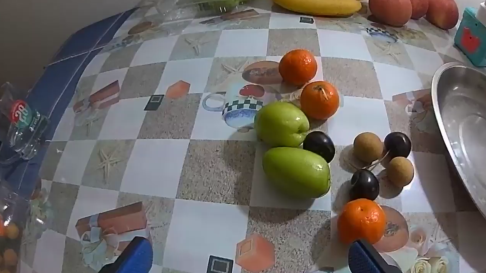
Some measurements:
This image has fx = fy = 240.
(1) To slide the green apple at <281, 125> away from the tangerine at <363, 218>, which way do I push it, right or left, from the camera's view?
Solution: left
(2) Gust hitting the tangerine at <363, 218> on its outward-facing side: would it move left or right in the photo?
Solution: left
